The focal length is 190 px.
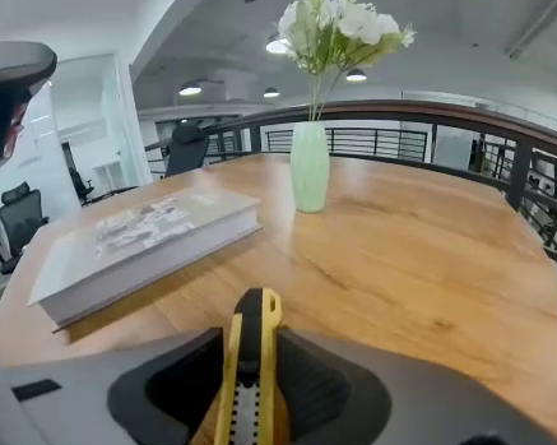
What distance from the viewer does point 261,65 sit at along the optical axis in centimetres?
539.6

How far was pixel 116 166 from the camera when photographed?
368.1 centimetres

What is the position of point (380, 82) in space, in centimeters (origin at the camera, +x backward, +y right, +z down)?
(-522.2, 335.2, -442.7)

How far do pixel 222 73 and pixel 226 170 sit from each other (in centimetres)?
599.4

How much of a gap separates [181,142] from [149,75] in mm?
4208

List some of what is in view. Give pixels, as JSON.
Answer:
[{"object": "utility knife", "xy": [245, 407]}]

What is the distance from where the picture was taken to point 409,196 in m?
0.42

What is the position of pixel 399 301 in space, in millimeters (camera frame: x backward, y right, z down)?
(-179, 128, 79)

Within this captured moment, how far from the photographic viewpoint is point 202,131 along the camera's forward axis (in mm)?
1346

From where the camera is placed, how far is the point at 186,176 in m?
0.67

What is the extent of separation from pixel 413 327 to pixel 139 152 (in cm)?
313.2

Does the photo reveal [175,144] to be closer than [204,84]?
Yes

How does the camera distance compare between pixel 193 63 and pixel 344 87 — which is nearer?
pixel 193 63

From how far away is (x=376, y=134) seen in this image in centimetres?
604.3

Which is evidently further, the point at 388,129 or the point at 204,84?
the point at 388,129

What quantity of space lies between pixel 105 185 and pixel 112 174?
0.35m

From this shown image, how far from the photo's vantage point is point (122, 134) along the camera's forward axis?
2091 mm

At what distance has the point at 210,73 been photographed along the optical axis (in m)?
4.54
